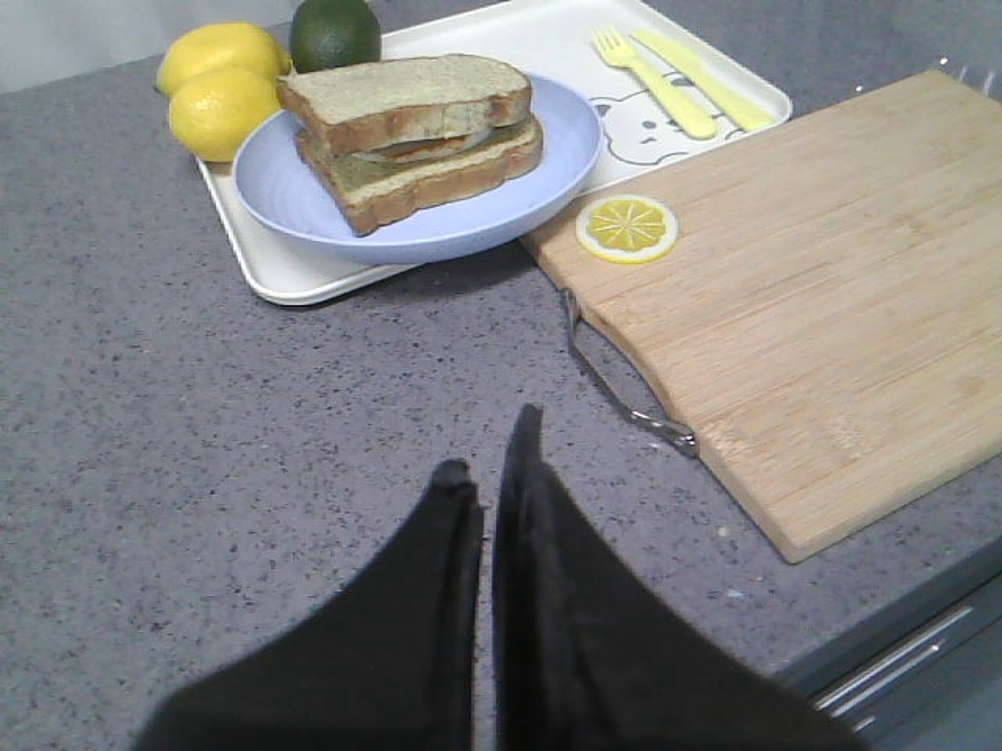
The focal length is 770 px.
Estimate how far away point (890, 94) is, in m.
0.52
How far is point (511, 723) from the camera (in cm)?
8.7
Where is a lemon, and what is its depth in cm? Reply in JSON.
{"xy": [623, 227], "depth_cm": 43.2}
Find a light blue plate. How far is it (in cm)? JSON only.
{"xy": [279, 191], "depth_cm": 48.1}
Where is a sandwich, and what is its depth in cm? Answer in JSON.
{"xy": [401, 136], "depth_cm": 42.6}
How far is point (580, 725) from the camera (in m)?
0.06
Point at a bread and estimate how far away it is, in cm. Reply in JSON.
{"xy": [370, 105], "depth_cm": 42.6}
